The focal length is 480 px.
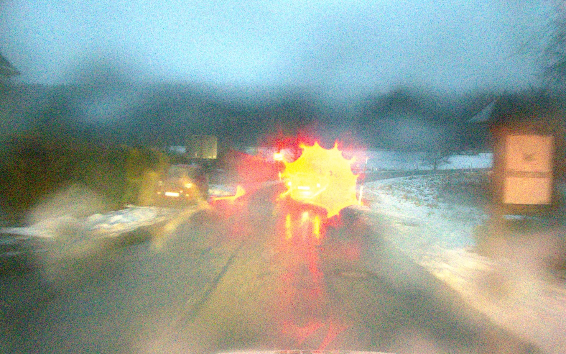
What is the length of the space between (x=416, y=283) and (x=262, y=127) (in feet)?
140

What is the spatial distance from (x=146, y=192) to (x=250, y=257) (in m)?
11.3

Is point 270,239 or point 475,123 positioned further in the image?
point 270,239

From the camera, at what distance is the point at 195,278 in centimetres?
677

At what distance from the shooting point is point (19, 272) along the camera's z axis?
986 cm

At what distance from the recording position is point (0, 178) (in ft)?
31.4

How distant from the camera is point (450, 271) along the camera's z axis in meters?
7.52

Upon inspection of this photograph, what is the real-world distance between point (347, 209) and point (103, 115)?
41575 mm

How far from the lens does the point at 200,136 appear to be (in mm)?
27520

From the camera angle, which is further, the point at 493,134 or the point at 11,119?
the point at 11,119

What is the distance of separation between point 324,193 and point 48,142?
40.0 feet

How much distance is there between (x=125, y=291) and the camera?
19.7ft

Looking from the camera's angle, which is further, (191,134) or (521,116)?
(191,134)

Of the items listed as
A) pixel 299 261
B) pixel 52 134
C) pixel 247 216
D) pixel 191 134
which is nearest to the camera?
pixel 299 261

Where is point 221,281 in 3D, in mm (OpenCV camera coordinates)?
(-953, 1467, 6816)

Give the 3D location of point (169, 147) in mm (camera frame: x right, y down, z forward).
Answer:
(-5551, -1200, 22424)

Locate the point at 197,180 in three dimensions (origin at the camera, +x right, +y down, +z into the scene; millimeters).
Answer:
(-3759, 252, 19895)

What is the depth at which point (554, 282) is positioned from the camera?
268 inches

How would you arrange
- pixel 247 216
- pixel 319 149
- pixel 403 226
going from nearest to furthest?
pixel 403 226 → pixel 247 216 → pixel 319 149

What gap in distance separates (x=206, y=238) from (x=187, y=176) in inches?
362

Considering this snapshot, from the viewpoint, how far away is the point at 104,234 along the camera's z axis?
10.5m

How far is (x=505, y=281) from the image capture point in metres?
6.91

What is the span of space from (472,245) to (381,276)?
4224 mm
